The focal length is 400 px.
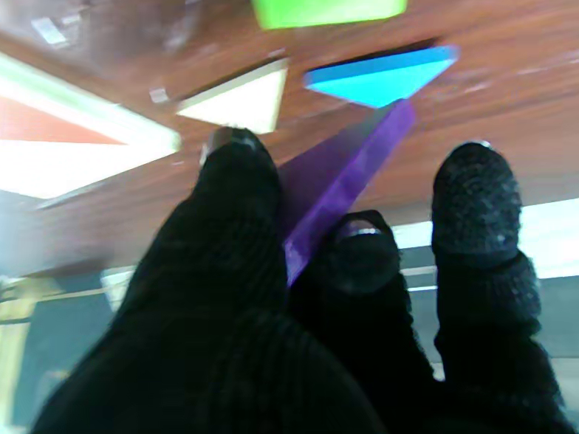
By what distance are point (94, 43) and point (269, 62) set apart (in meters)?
0.08

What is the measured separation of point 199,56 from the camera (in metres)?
0.19

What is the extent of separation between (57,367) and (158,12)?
2.782 ft

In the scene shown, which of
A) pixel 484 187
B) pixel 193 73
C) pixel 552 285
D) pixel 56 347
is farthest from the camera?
pixel 56 347

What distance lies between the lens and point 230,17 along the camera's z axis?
0.17 m

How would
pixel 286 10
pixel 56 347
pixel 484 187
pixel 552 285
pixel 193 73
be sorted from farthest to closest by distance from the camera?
pixel 56 347, pixel 552 285, pixel 193 73, pixel 286 10, pixel 484 187

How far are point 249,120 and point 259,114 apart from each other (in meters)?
0.01

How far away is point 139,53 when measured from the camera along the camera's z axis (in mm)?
186

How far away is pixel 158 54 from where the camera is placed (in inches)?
7.31

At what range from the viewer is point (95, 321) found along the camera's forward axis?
2.568ft

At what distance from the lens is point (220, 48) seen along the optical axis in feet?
0.60

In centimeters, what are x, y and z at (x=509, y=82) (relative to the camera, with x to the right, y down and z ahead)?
(11.8, -7.2, 21.0)

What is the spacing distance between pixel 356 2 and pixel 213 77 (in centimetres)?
8.5

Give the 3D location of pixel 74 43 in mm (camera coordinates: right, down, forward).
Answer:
(-93, -76, 179)

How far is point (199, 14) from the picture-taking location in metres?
0.16

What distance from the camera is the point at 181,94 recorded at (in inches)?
8.48

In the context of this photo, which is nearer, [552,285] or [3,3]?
[3,3]

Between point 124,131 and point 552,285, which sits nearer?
point 124,131

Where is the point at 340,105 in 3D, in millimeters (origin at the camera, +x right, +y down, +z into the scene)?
(29, -63, 227)

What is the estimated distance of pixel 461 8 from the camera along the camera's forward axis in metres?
0.16

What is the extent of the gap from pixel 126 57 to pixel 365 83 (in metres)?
0.11

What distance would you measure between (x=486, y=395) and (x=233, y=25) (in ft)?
0.53
